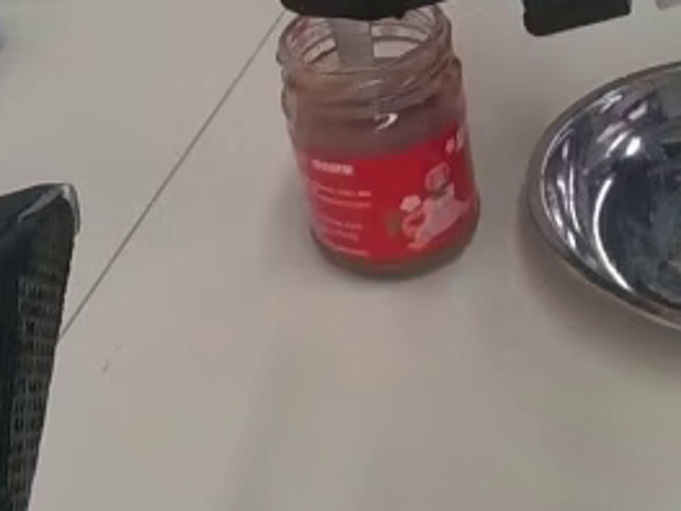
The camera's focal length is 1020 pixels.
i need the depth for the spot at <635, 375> It's roughly 0.283 m from the lens.
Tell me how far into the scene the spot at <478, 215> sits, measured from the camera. 0.339 m, roughly.
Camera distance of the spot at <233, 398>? Roughly 0.305 m.
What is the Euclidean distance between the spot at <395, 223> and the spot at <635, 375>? Straight line: 0.081 m.
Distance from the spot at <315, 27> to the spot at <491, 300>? Around 0.100 m, point to point.
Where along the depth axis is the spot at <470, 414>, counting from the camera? That's 0.284 m.
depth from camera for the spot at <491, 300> It's about 0.316 m away.
